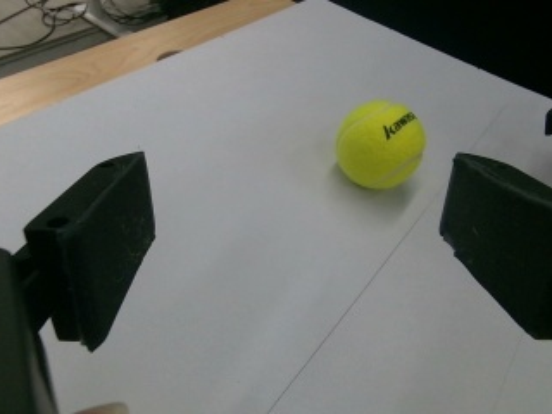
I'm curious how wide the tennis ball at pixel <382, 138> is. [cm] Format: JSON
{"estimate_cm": 6.2}
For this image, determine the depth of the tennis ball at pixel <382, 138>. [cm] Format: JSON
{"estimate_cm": 25.6}
